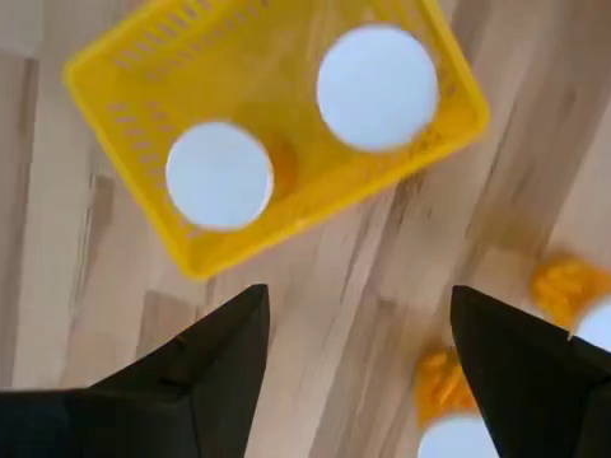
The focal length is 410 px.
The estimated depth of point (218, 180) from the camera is 17.4 centimeters.
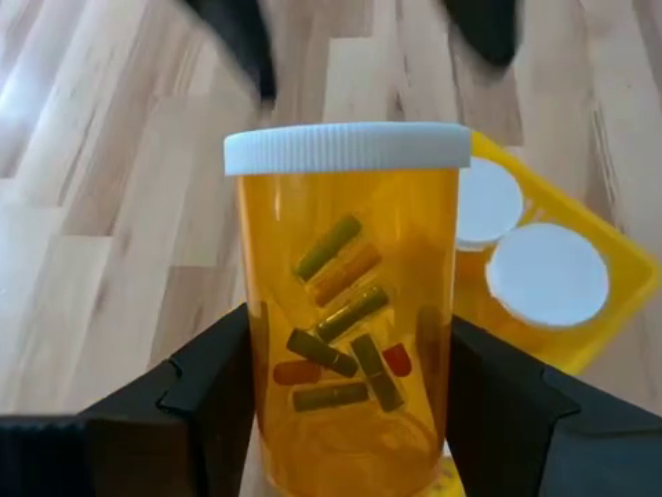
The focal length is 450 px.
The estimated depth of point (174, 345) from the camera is 25.1 centimeters.
